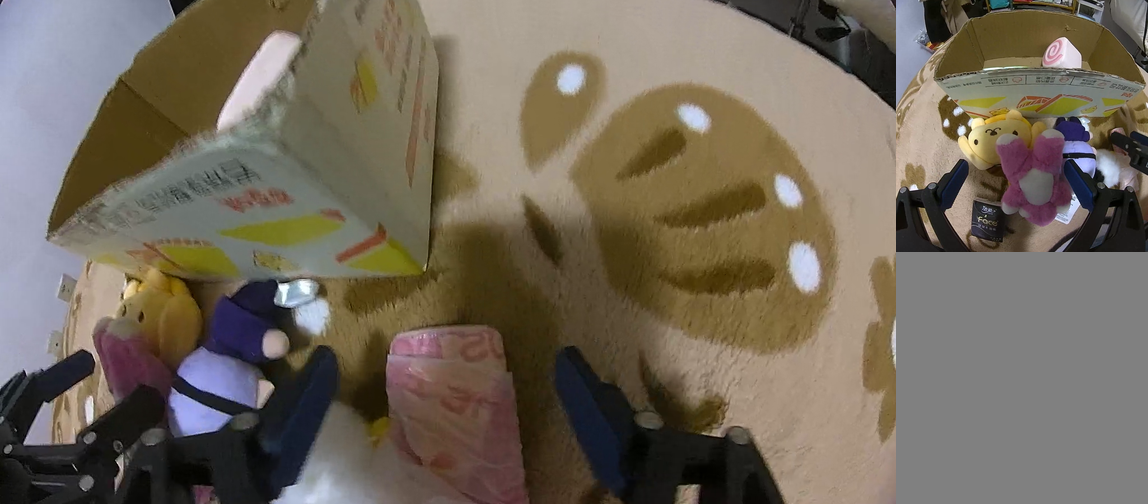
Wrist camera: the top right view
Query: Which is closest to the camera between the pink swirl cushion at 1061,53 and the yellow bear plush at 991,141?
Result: yellow bear plush
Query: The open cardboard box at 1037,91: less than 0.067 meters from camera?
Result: Nope
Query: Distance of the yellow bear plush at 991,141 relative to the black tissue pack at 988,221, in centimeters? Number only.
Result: 10.8
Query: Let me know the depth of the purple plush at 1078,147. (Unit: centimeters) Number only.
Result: 12.8
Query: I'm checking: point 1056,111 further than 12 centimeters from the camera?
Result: Yep
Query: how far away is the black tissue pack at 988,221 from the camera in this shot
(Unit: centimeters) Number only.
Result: 11.4
